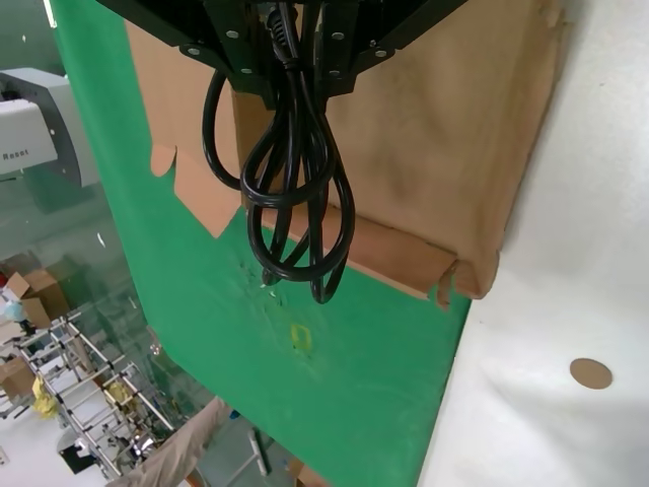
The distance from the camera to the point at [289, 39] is 13.4 centimetres.
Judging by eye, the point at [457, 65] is 23.8 centimetres from the camera.
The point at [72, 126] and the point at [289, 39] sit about 214.5 centimetres from each other.
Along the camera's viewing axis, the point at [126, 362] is 432.8 centimetres out.
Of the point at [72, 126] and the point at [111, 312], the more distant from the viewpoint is the point at [111, 312].
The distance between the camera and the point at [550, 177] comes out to 24.0 centimetres.
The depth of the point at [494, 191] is 23.9 centimetres.
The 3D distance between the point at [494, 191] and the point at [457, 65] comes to 7.9 centimetres.
